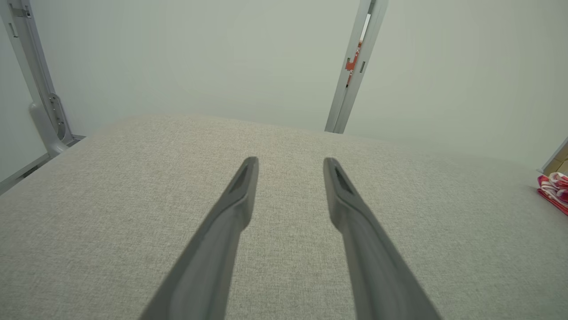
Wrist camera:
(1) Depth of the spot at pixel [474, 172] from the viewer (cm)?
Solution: approx. 43cm
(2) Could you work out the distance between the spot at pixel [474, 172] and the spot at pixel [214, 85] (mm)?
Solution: approx. 736mm
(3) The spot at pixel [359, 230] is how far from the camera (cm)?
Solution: approx. 7cm
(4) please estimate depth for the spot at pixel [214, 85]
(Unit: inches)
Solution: approx. 29in
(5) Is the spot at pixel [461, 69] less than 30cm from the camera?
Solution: no
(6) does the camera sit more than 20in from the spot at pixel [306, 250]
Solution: no
